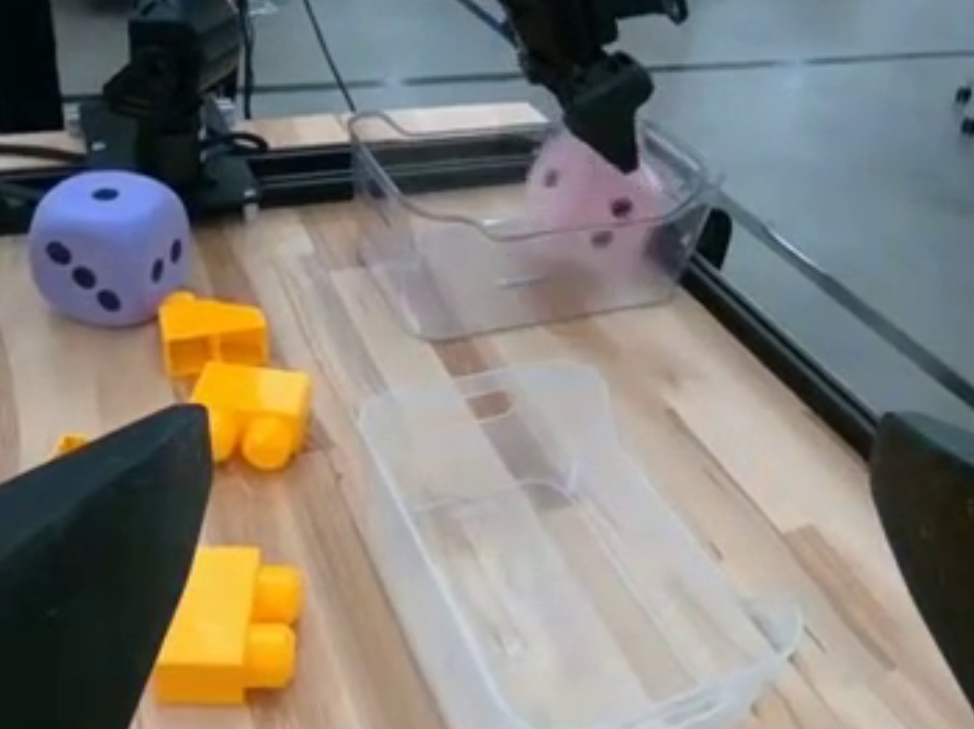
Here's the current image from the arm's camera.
Which side edge of the image does the purple die located at (112, 221) manage to be nearer to than the pink die located at (594, 204), right or left?
=> Left
Which way should I push the purple die located at (112, 221) to get it farther from the pink die located at (594, 204): right or left, from the camera's view?
=> Left
